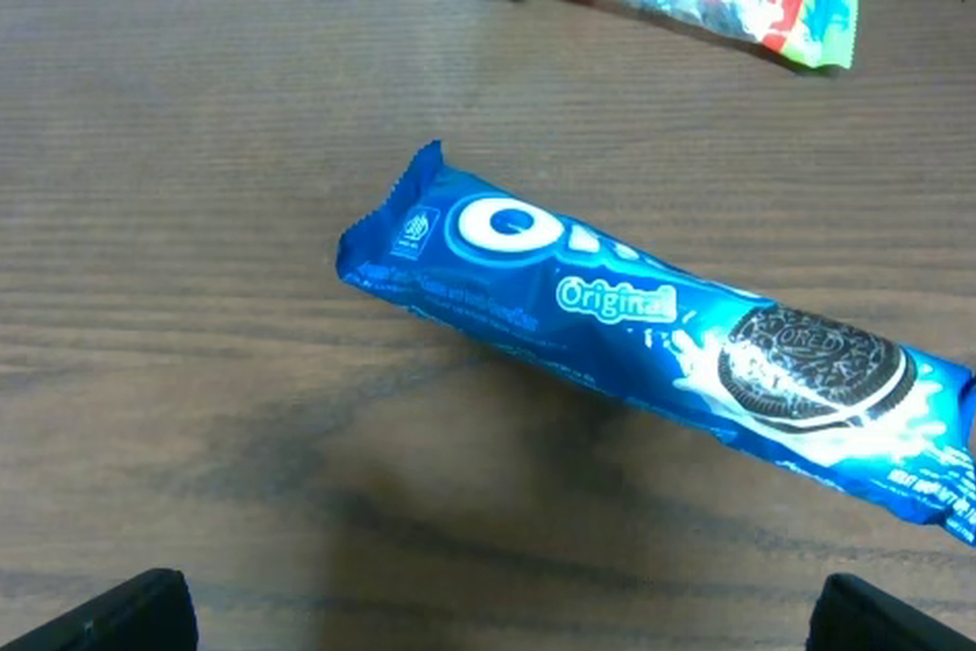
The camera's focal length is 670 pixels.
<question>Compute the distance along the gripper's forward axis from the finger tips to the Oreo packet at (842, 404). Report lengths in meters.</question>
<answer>0.08 m</answer>
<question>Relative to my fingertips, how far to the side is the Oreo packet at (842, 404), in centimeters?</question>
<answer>Right: 9 cm</answer>
